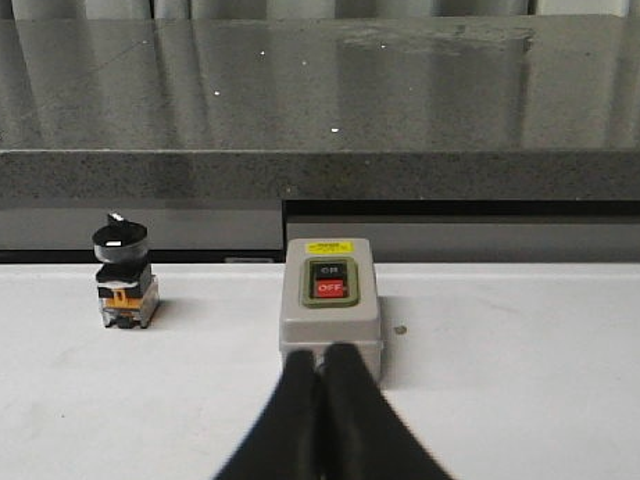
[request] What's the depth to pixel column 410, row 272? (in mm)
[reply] approx. 524 mm
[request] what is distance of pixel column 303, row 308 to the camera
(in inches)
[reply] approx. 15.4 in
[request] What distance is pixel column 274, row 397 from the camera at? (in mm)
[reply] approx. 95 mm
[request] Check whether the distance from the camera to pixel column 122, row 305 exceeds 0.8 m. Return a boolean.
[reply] false
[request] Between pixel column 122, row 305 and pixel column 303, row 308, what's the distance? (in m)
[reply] approx. 0.134 m
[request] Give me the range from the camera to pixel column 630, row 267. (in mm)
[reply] approx. 526 mm
